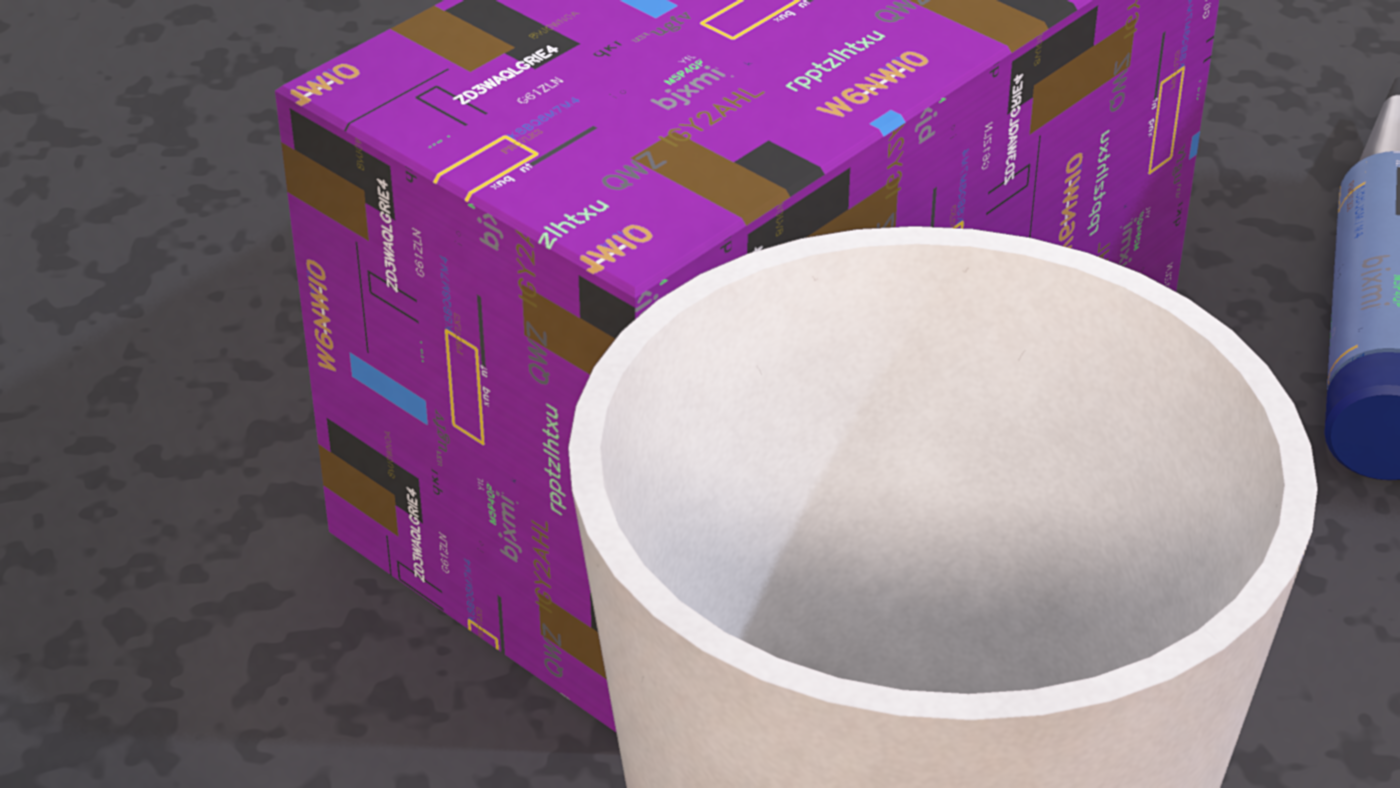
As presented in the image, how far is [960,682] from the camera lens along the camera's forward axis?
31.1 cm

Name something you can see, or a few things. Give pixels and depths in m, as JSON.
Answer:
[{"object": "box", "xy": [641, 181], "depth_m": 0.327}]

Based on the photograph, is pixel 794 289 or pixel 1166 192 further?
pixel 1166 192

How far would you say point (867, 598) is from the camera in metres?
0.305

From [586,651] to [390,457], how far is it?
0.132ft

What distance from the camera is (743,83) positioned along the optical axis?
0.344 meters

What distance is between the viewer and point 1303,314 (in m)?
0.437

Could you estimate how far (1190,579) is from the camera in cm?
27.7

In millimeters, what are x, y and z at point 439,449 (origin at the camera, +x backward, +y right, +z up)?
(-359, -36, -8)

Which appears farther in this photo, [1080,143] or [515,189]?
[1080,143]

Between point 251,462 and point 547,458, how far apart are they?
0.274ft

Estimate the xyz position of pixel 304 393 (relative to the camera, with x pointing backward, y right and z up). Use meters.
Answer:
(-0.421, -0.064, 0.000)

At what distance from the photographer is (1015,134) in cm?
36.2

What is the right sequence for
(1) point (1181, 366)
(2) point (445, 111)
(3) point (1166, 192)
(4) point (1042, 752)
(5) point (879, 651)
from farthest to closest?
(3) point (1166, 192) → (2) point (445, 111) → (5) point (879, 651) → (1) point (1181, 366) → (4) point (1042, 752)

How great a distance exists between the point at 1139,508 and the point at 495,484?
0.338 ft

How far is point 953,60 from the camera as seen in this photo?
0.348m

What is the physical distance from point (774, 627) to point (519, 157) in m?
0.071

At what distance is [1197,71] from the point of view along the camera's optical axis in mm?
396
